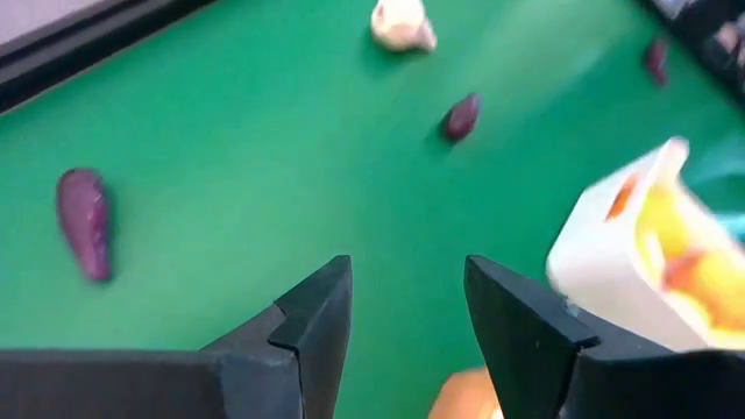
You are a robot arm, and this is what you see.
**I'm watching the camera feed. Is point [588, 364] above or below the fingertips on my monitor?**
Point [588, 364] appears below the fingertips in the picture.

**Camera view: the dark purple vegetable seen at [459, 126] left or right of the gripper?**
Should be right.

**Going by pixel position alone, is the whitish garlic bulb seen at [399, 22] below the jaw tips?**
No.

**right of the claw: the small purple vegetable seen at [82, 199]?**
no

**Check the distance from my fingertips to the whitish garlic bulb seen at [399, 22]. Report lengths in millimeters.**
I'd put it at 254 millimeters.

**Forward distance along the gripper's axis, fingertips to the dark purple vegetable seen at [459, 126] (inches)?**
It's 8.3 inches.

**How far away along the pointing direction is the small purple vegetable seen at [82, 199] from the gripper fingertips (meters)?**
0.084 meters ahead.

